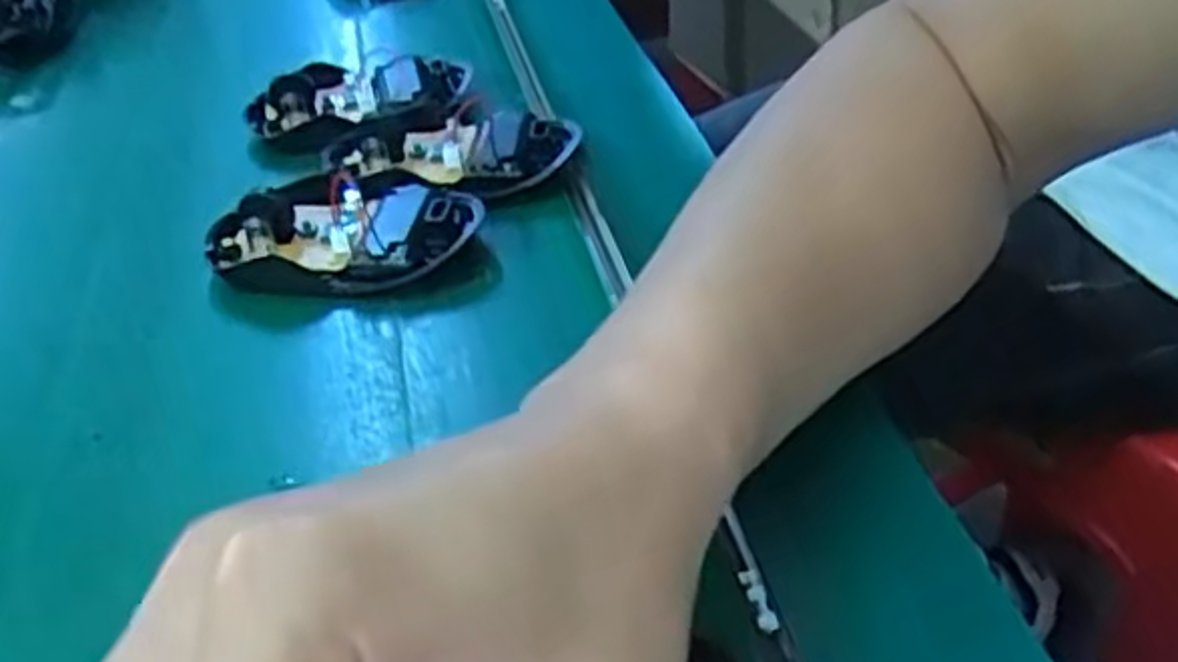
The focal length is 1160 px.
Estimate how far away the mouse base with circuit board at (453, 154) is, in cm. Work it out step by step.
Endpoints: (327, 150), (573, 157)
True size ≈ 9.3 cm
Apparent size = √((573 − 327)² + (157 − 150)²) = 246 px
Depth = focal length × true size / apparent size = 1160 × 9.3 / 246 = 43.9 cm
